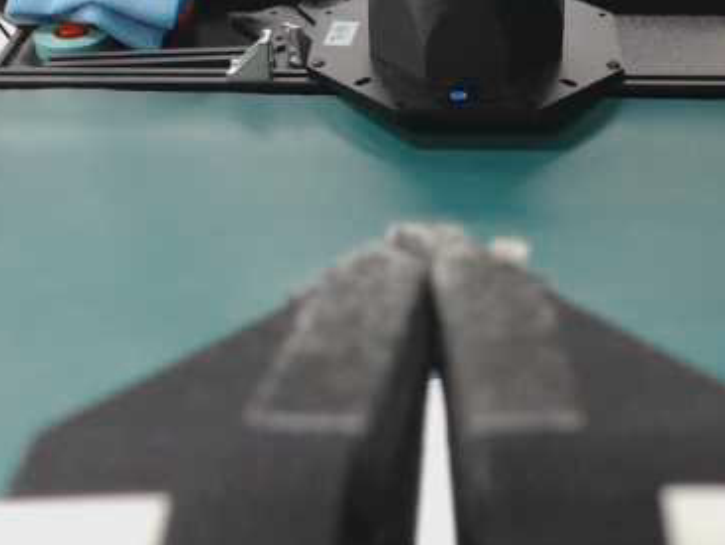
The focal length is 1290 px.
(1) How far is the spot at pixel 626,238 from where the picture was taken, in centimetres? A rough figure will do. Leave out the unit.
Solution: 69
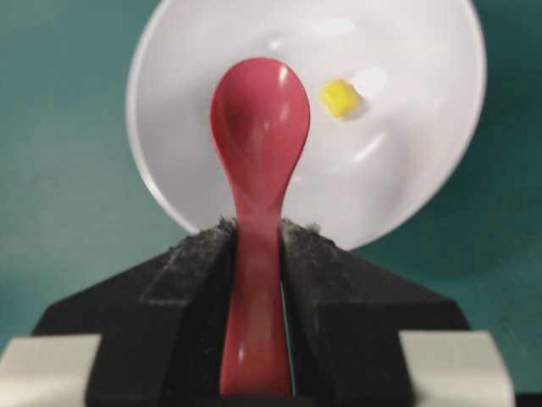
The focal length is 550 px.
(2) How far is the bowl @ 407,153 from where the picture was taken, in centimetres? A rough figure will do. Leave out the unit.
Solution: 24
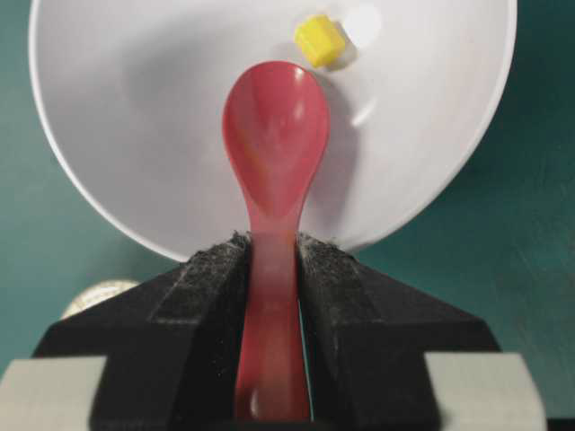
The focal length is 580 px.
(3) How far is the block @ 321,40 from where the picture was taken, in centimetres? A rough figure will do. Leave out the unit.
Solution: 20
